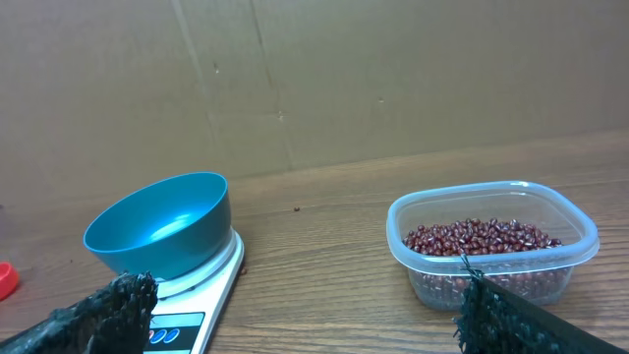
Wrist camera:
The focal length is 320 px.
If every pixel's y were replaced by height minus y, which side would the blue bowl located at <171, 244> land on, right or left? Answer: left
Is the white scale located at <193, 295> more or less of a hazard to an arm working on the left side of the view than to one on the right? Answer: more
